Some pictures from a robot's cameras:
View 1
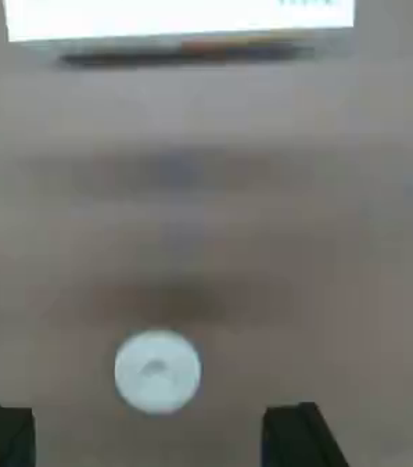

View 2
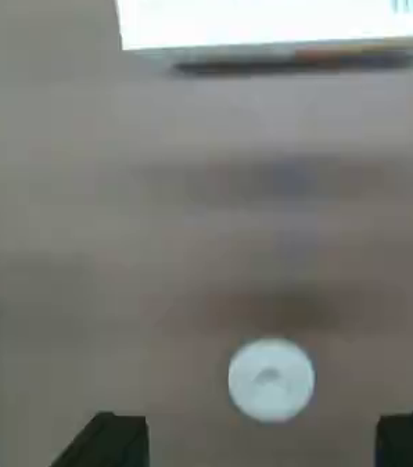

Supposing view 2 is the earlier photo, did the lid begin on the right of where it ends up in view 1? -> yes
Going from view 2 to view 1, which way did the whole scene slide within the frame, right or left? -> left
